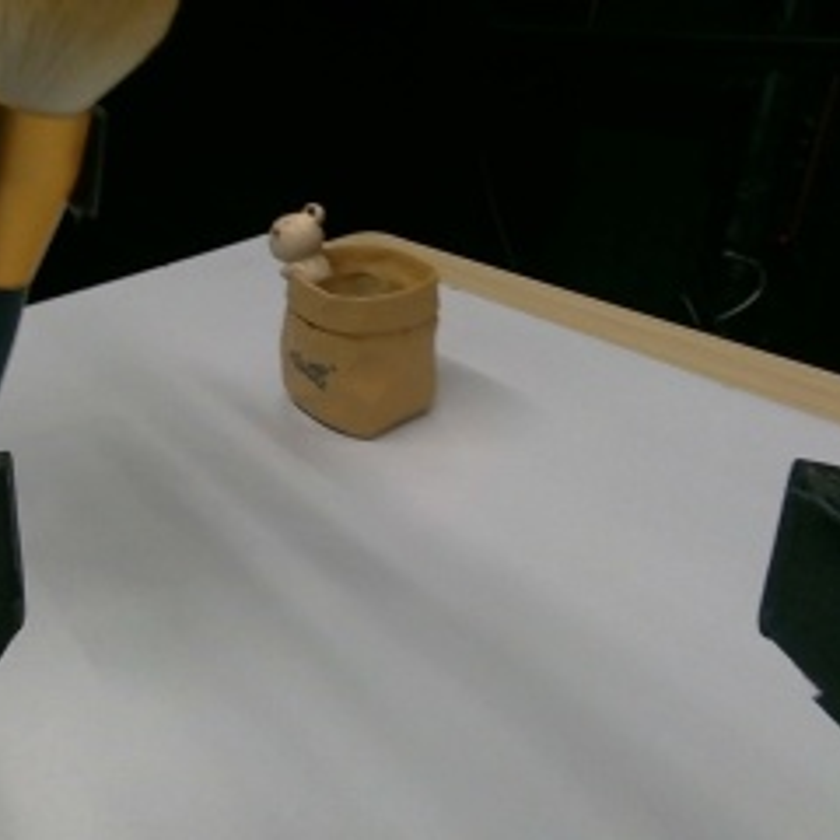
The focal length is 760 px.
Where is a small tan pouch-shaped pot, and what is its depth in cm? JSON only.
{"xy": [362, 344], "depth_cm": 35.9}
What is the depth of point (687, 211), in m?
1.582
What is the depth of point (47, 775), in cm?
23.4
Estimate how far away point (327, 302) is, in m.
0.353
